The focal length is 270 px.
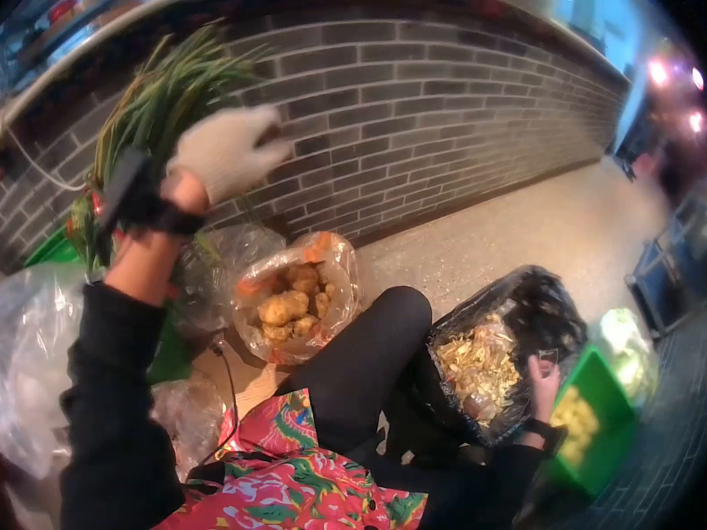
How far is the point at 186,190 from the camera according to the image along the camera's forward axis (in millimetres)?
188

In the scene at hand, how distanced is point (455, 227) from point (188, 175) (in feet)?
3.953

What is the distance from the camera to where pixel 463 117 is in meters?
0.789

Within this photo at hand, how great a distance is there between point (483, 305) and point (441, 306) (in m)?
0.301

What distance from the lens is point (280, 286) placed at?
0.682 meters

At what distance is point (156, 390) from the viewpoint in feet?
1.454

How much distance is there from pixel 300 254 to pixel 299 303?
13.3cm

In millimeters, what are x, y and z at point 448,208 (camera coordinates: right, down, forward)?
(454, -268, 1215)

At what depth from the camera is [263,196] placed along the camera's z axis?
2.464ft

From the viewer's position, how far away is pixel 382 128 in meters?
0.711

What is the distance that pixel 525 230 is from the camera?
1.242m

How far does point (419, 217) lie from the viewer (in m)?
1.181

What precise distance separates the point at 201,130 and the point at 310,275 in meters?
0.519

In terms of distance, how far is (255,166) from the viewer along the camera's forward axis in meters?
0.221

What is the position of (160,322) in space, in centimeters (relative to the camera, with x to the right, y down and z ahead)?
(-20.5, 6.2, 23.3)

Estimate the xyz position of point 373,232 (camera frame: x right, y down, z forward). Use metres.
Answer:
(0.083, -0.134, 1.115)
